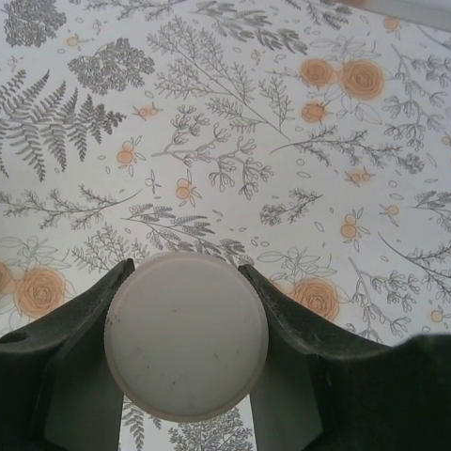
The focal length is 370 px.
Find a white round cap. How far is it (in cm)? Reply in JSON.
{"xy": [186, 337], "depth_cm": 9.4}
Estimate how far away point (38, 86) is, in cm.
32.4
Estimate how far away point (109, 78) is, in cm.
32.6
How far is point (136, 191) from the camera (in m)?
0.307
